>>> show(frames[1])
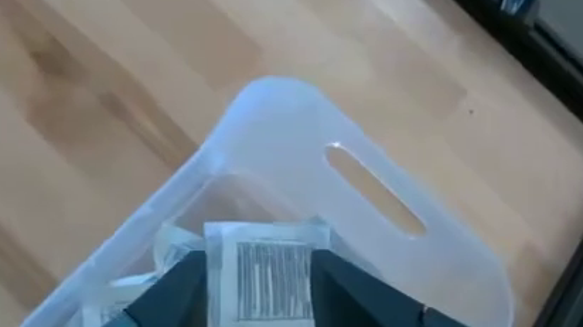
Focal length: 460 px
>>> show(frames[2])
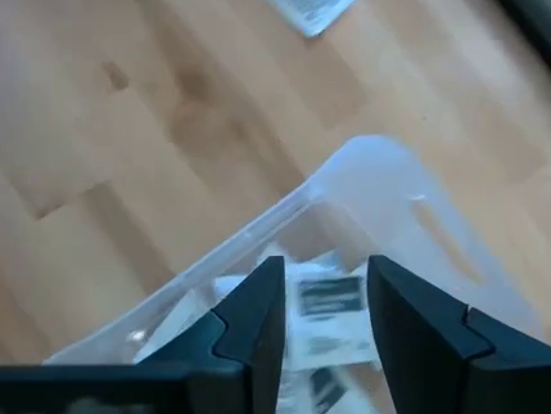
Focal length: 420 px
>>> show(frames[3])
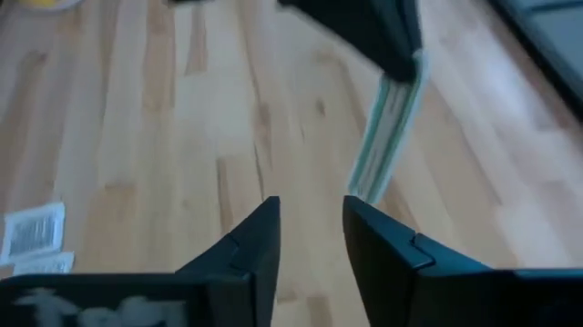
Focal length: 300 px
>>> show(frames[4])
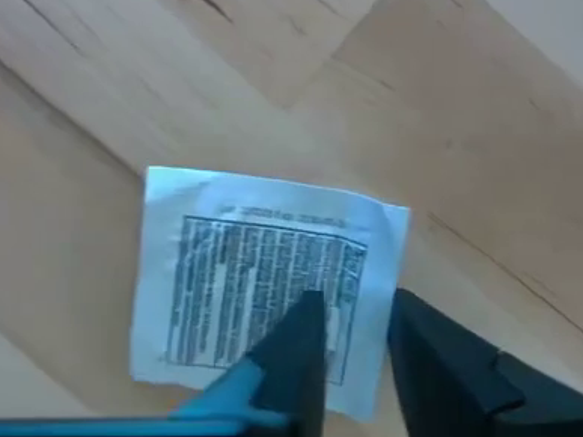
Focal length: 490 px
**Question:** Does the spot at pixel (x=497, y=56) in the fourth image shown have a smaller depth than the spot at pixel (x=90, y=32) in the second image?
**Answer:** Yep

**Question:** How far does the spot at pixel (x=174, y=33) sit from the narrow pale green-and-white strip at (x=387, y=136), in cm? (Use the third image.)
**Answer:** Approximately 38.0 centimeters

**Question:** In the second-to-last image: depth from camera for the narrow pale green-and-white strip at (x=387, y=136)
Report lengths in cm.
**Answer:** Approximately 16.1 centimeters

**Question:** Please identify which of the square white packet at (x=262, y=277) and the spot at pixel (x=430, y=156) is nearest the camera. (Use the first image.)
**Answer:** The square white packet at (x=262, y=277)

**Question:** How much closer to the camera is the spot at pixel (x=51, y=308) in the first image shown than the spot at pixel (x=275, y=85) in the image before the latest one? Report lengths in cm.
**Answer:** 17.1 centimeters

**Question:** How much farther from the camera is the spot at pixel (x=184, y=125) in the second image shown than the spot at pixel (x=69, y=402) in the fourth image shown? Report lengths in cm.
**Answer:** 14.9 centimeters

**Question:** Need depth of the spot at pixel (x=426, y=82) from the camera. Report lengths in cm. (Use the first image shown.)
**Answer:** Approximately 32.0 centimeters

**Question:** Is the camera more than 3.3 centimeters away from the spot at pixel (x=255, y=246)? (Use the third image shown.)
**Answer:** Yep

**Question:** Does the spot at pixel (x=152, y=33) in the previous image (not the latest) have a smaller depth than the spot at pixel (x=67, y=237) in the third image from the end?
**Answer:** Nope

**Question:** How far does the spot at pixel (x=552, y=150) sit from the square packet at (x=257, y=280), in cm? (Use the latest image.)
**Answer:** Approximately 6.5 centimeters

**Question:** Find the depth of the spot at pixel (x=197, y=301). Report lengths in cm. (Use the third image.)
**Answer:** Approximately 3.4 centimeters

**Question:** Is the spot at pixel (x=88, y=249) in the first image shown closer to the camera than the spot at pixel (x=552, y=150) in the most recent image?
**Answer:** Nope

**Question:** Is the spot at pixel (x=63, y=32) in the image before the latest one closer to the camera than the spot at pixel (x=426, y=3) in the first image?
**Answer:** Nope

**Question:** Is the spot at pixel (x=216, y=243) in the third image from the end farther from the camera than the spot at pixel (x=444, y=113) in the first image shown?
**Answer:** Nope

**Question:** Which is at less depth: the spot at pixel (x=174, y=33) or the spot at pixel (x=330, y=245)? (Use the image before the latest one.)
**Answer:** The spot at pixel (x=330, y=245)

